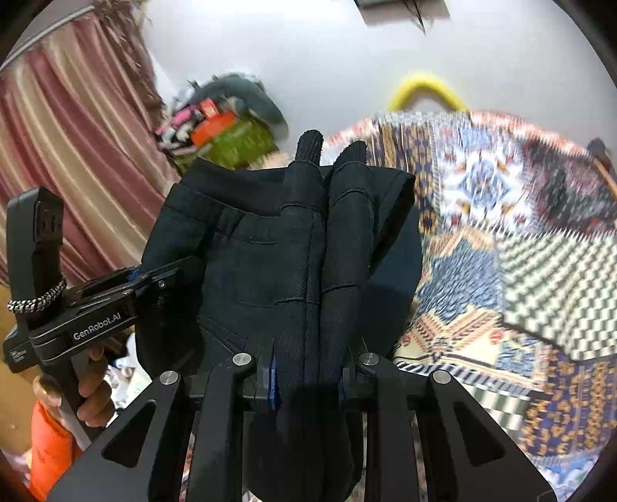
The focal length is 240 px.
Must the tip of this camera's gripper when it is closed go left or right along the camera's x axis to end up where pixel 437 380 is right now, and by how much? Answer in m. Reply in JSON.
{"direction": "right", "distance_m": 0.044}

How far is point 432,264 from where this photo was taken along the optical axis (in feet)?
0.892

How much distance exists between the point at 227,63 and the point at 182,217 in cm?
157.7

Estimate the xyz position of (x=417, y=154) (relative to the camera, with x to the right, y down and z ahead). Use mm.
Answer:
(228, -199, 399)

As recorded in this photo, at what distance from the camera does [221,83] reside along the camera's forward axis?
107.0 cm

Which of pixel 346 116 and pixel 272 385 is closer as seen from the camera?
pixel 272 385

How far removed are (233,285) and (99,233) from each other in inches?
57.11

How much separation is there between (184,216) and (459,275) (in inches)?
11.07

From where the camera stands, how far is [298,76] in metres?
1.082

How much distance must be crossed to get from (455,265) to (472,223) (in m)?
0.121

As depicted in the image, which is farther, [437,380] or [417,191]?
[417,191]

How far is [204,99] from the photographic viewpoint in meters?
1.116

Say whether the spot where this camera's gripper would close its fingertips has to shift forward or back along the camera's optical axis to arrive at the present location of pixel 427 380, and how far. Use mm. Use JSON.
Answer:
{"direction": "back", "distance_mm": 63}

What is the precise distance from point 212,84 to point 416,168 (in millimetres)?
1337

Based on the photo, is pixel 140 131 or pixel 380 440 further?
pixel 140 131

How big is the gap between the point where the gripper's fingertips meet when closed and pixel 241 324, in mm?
68

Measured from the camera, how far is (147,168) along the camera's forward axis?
131.5cm

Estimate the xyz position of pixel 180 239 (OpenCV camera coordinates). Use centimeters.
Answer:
(-10.5, -1.4, 18.8)

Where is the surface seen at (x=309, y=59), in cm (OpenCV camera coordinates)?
(4.3, -106.2, 96.8)

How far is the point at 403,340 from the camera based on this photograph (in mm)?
206

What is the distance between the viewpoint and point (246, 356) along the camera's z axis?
0.079m

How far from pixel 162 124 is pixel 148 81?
42.4 cm

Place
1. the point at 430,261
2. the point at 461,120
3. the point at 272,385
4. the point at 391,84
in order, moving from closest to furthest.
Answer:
the point at 272,385 < the point at 430,261 < the point at 461,120 < the point at 391,84

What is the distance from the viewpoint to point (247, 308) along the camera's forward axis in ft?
0.587

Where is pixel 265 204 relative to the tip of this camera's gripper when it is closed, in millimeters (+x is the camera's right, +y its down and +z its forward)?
(-32, -81, 73)

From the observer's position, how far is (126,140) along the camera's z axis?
45.19 inches

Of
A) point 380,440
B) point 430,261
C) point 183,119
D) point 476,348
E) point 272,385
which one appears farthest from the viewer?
point 183,119
